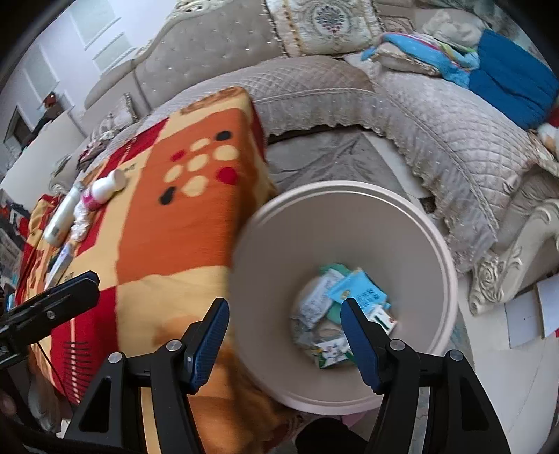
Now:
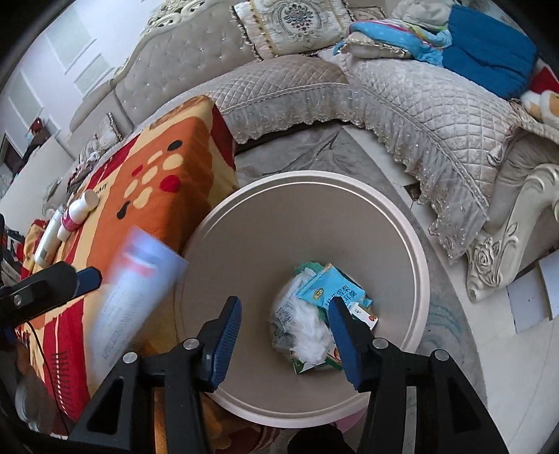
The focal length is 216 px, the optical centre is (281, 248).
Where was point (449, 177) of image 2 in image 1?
[466, 197]
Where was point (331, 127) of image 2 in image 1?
[352, 132]
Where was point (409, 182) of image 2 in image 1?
[424, 195]
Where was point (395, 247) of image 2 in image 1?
[429, 260]
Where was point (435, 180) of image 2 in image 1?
[452, 198]
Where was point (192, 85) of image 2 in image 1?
[215, 74]
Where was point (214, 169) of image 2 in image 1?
[257, 164]
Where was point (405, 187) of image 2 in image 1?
[420, 199]
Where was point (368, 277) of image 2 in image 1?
[393, 283]
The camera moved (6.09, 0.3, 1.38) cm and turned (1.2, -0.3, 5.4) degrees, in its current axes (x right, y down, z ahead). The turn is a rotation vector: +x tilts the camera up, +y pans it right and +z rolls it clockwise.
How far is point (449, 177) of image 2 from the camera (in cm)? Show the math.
Match in image 1: (466, 197)
Lens distortion: too large to triangulate
Depth ≈ 37.8 cm
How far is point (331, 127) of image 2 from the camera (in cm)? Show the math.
Match in image 1: (352, 132)
Lens distortion: too large to triangulate
Depth ≈ 97.5 cm
